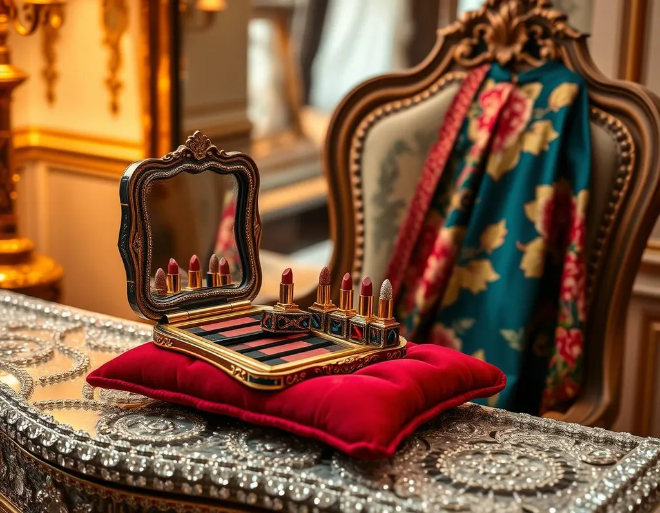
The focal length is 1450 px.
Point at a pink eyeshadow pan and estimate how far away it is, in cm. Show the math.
Location: (225, 323)
Edges: (197, 327), (253, 319)
Size in the image = sqrt((253 - 197)^2 + (327 - 319)^2) = 57 px
True size: about 5.8 cm
Depth = focal length * true size / size in the image = 1450 * 5.8 / 57 = 147.5 cm
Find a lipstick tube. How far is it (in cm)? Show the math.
Location: (385, 320)
Edges: (383, 347), (387, 280)
Size in the image = sqrt((387 - 383)^2 + (347 - 280)^2) = 67 px
True size: about 6.5 cm
Depth = focal length * true size / size in the image = 1450 * 6.5 / 67 = 140.7 cm
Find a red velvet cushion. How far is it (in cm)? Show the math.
Location: (318, 402)
Edges: (87, 379), (496, 392)
Size in the image = sqrt((496 - 87)^2 + (392 - 379)^2) = 409 px
True size: about 37.9 cm
Depth = focal length * true size / size in the image = 1450 * 37.9 / 409 = 134.4 cm
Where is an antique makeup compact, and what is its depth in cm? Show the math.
Location: (234, 276)
Edges: (120, 182), (350, 372)
Size in the image = sqrt((350 - 120)^2 + (372 - 182)^2) = 298 px
True size: about 29.9 cm
Depth = focal length * true size / size in the image = 1450 * 29.9 / 298 = 145.5 cm
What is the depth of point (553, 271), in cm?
183.4
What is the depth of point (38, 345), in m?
1.60
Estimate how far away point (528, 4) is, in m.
1.82
